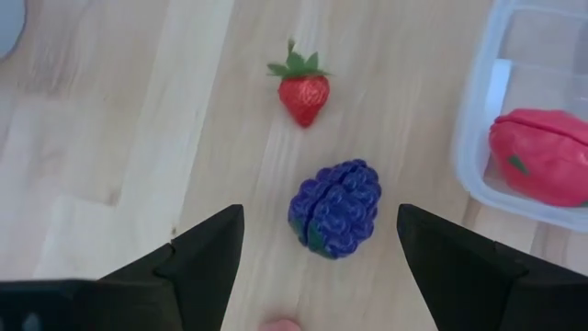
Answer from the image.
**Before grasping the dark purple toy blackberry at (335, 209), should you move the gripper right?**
Yes.

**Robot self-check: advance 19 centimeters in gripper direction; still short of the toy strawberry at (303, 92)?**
No.

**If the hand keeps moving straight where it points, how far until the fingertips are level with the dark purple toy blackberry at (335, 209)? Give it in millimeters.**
Still 46 millimeters.

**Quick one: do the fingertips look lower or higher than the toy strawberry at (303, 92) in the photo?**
In the photo, the fingertips appear lower than the toy strawberry at (303, 92).

